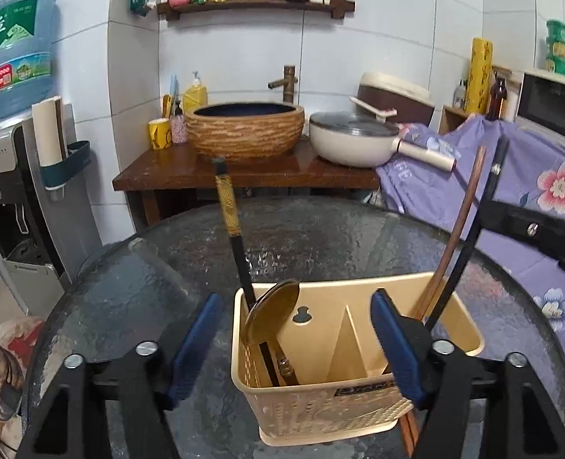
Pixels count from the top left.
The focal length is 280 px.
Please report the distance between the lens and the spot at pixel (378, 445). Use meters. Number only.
0.191
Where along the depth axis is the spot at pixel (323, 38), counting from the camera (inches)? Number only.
35.3
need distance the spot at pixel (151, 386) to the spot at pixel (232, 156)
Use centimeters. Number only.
73.5
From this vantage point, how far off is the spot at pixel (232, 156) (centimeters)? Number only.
74.4
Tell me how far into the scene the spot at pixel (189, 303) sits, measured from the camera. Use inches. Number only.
13.7
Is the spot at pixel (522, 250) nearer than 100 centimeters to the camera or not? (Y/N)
Y
